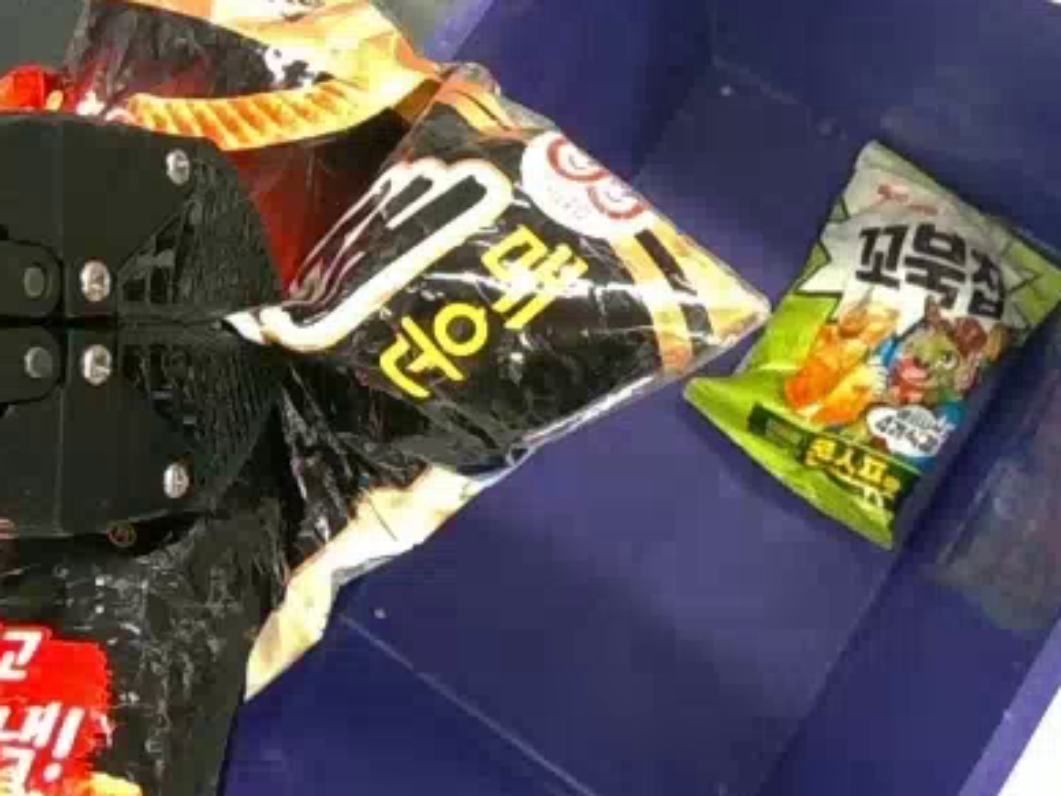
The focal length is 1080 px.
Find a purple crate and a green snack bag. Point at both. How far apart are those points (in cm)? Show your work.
Purple crate: at (616, 704), depth ~ 39.6 cm
Green snack bag: at (860, 392), depth ~ 39.6 cm
Offset across the image ~ 14.6 cm
Depth offset = 39.6 - 39.6 = 0.0 cm
Total distance = sqrt(offset across the image**2 + depth offset**2) = sqrt(14.6**2 + 0.0**2) = 14.6 cm
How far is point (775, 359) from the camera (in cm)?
40.6
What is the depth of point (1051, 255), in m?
0.408
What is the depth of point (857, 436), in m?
0.395
